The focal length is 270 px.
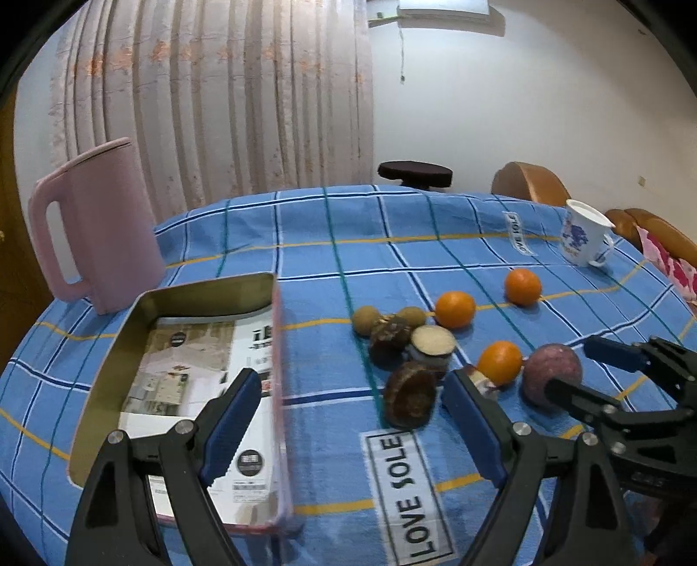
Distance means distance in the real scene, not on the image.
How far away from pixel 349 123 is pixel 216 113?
49.93 inches

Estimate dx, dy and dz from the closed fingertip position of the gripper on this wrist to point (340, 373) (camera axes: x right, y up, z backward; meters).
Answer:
(-0.008, -0.020, -0.067)

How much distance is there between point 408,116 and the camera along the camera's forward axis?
203.1 centimetres

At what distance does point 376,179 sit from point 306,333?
253.0 centimetres

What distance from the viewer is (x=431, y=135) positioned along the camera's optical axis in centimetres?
207.7

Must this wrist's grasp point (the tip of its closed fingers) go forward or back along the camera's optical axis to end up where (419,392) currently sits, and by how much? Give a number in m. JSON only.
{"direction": "forward", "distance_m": 0.024}

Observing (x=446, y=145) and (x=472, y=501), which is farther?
(x=446, y=145)

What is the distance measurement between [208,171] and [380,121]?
72.17 inches

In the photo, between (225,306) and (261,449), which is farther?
(225,306)

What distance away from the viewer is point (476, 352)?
8.19 inches

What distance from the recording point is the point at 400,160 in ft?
7.067

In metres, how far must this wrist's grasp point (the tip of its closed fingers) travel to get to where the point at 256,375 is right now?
0.047

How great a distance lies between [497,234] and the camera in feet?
1.256

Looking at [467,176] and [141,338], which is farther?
[467,176]

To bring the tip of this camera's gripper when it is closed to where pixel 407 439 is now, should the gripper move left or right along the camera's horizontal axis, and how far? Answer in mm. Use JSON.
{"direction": "right", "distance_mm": 36}

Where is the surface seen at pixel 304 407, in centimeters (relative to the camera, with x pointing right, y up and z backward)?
(-3.2, -7.4, -17.3)

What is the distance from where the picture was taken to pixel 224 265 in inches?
13.01

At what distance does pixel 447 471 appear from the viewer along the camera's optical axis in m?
0.130

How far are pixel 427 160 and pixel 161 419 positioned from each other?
8.786 feet

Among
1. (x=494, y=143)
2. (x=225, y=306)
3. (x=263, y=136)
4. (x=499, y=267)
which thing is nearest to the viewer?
(x=225, y=306)

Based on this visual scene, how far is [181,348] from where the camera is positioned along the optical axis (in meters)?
0.211

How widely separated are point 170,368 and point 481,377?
24.6cm

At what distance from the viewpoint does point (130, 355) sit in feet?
0.578

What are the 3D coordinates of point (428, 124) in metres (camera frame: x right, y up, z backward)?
(0.720, 1.636, -2.024)

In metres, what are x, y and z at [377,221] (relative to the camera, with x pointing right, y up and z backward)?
(0.038, 0.115, -0.377)

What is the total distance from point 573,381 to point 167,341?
0.325 m

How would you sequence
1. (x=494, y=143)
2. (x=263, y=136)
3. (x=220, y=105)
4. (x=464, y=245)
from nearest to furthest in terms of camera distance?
(x=464, y=245), (x=220, y=105), (x=263, y=136), (x=494, y=143)
